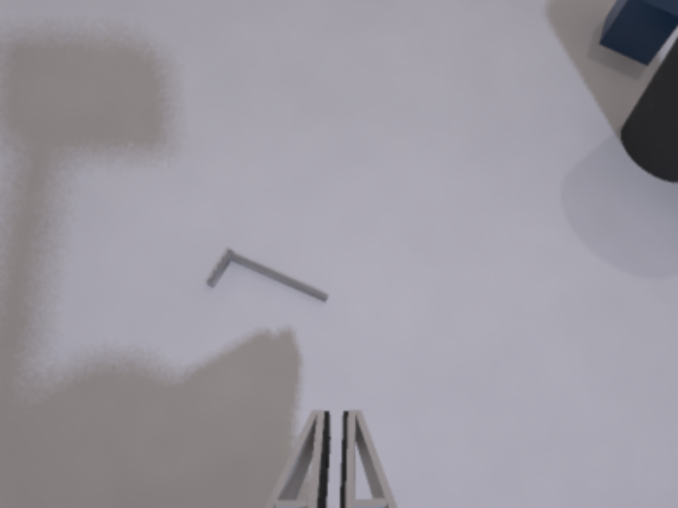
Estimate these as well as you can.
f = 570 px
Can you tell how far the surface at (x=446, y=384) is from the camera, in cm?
Around 20.0 cm
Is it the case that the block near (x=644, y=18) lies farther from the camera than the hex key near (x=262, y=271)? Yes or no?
Yes
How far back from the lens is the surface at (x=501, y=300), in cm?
Around 22.4 cm
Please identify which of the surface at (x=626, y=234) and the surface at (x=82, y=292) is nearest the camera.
The surface at (x=82, y=292)
